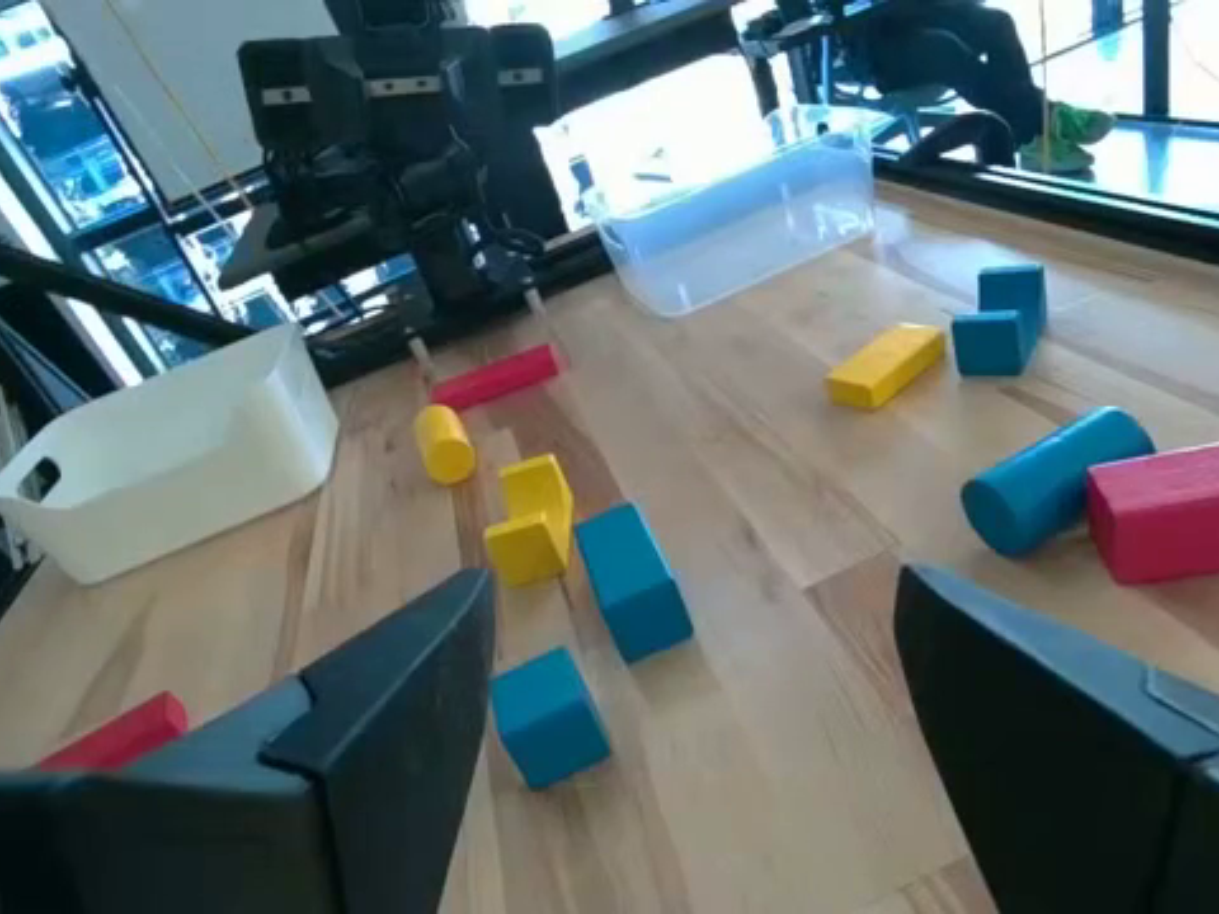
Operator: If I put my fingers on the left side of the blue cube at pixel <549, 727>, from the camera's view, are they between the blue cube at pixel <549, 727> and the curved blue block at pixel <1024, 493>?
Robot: No.
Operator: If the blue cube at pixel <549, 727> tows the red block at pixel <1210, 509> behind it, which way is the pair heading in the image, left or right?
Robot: Left.
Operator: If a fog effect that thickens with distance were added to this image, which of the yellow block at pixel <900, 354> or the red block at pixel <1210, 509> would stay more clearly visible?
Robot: The red block.
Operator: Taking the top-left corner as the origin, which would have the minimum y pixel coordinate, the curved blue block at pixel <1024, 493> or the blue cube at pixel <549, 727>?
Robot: The curved blue block.
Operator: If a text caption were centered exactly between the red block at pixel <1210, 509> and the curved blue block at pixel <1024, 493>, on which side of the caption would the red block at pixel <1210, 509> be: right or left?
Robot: Right.
